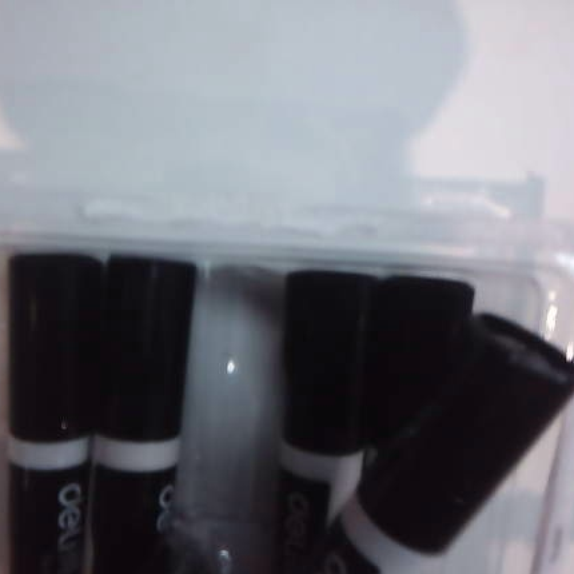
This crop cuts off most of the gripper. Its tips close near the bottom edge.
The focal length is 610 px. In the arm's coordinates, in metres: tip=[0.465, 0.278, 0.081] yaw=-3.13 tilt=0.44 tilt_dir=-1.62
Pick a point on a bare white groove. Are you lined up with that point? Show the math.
Bare white groove: pixel (231, 387)
Spot straight below the gripper: (189, 488)
Gap right in the image ≈ 0.008 m
Gap up in the image ≈ 0.021 m
Image right, in the arm's axes = (cos(yaw), sin(yaw)) = (cos(-3.13), sin(-3.13)) = (-1.000, -0.012)
Image up, in the arm's axes = (-sin(yaw), cos(yaw)) = (0.012, -1.000)
Move = gap right * image right + gap up * image up = 0.008 * (-1.000, -0.012) + 0.021 * (0.012, -1.000) = (-0.008, -0.021) m
Target = tip + move = (0.465, 0.278) + (-0.008, -0.021) = (0.457, 0.257) m
Length of the move = sqrt((-0.008)^2 + (-0.021)^2) = 0.022 m
Lined up (within 0.02 m)? 0.022 >= 0.02, so no
